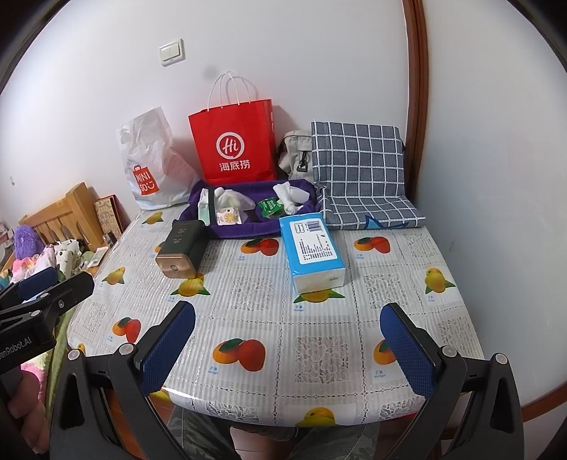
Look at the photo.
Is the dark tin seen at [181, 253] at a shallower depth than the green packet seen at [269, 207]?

Yep

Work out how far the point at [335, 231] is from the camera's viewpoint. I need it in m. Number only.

0.492

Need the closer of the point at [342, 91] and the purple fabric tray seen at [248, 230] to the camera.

purple fabric tray seen at [248, 230]

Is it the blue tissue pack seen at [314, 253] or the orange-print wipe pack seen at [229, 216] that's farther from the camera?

orange-print wipe pack

